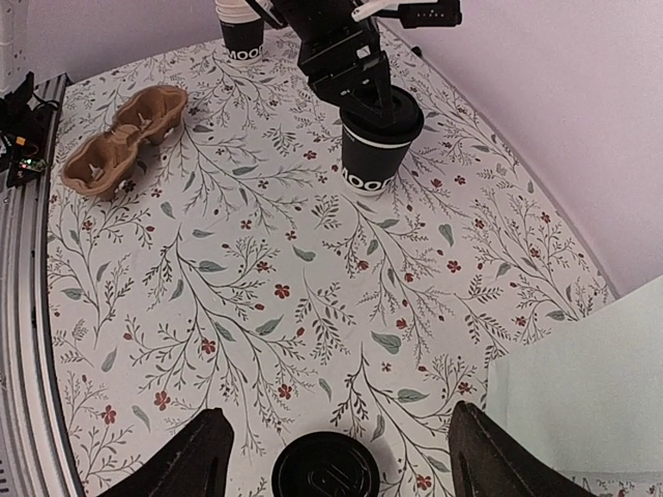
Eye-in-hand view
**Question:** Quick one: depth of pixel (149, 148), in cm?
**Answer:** 44.9 cm

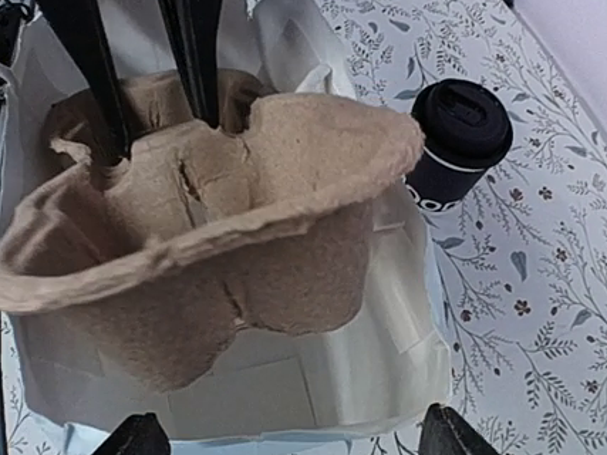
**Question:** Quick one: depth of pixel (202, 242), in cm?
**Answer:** 7.5 cm

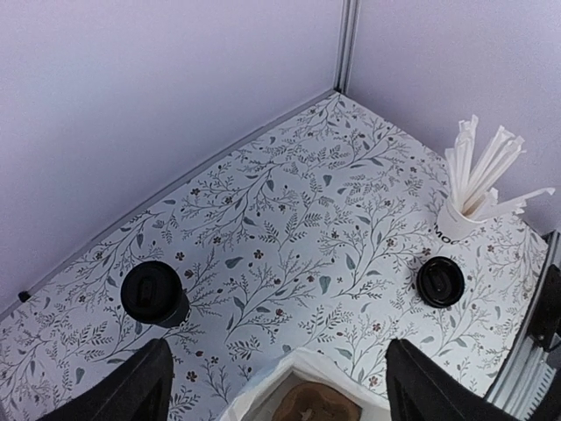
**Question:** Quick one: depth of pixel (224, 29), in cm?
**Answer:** 47.8 cm

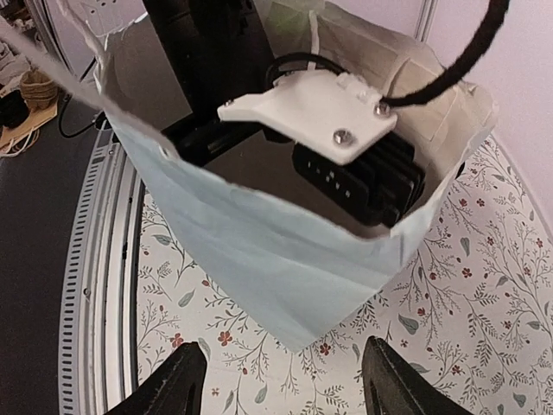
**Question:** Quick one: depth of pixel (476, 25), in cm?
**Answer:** 49.2 cm

